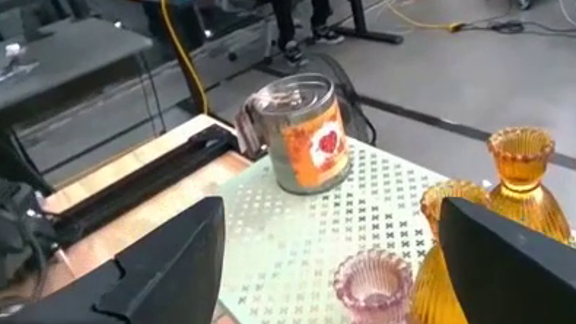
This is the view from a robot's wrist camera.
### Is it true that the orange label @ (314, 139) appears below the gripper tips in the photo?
no

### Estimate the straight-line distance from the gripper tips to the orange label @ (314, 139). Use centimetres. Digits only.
30.9

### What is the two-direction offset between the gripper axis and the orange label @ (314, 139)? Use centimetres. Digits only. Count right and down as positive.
[0.4, 9.7]

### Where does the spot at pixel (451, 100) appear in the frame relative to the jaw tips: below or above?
above

